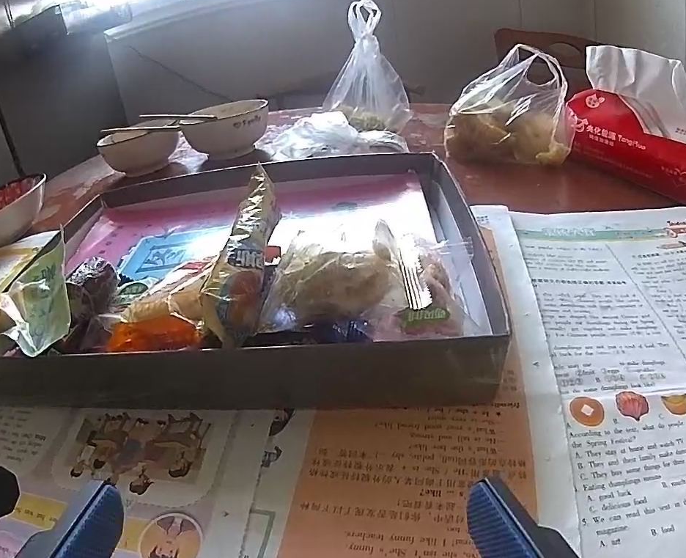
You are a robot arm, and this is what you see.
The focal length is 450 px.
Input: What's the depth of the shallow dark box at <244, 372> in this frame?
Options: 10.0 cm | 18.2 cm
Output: 18.2 cm
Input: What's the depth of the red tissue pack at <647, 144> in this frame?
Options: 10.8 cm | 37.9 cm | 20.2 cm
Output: 37.9 cm
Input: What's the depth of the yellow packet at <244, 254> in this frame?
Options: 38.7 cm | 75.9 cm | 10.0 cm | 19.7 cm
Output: 19.7 cm
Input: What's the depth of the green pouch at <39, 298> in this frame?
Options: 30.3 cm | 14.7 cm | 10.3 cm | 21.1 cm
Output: 21.1 cm
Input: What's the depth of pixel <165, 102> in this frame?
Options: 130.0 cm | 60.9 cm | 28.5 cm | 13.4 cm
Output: 130.0 cm
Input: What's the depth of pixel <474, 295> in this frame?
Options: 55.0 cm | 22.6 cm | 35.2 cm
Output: 22.6 cm
